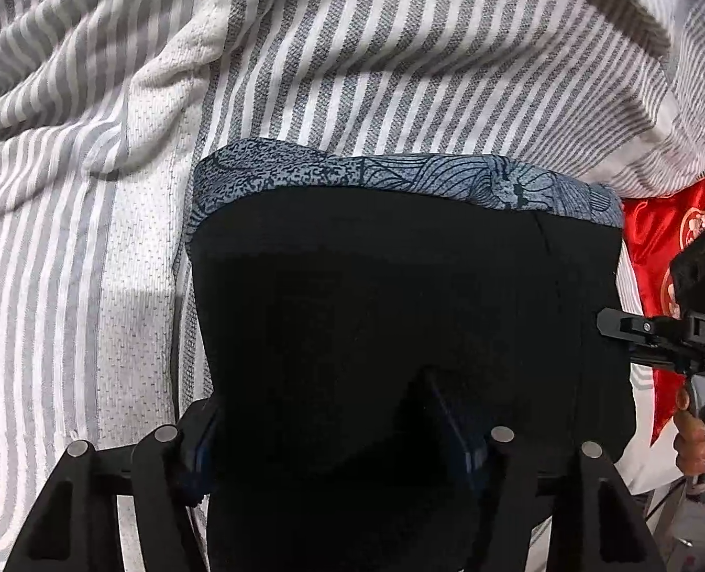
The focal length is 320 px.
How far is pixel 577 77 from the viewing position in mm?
165

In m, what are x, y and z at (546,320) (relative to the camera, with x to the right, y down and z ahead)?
(0.091, 0.016, 0.133)

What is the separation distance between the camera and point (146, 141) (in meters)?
0.145

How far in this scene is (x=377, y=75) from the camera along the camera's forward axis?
0.167m

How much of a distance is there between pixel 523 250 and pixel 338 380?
0.107 metres

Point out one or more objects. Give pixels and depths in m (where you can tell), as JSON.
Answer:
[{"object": "red embroidered cushion", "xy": [672, 222]}, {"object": "blue-grey patterned waistband", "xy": [384, 175], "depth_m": 0.130}, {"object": "striped bedspread", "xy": [44, 243]}, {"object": "folded black pants", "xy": [384, 326], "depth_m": 0.112}]

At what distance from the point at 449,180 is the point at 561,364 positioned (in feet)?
0.333

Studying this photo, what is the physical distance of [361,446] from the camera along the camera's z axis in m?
0.101

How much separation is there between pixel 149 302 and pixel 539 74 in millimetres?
301

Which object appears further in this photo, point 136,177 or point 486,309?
point 136,177

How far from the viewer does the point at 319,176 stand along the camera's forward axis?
0.125 meters

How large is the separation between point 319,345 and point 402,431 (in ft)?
0.137

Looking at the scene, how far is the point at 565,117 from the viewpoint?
20.1 cm

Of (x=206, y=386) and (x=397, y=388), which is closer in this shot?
(x=397, y=388)

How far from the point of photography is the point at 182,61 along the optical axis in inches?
4.85

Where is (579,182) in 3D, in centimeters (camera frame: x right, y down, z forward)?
(14.8, -6.7, 16.6)

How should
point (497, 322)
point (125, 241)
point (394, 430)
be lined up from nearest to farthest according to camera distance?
1. point (394, 430)
2. point (497, 322)
3. point (125, 241)

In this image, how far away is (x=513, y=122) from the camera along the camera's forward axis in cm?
20.5
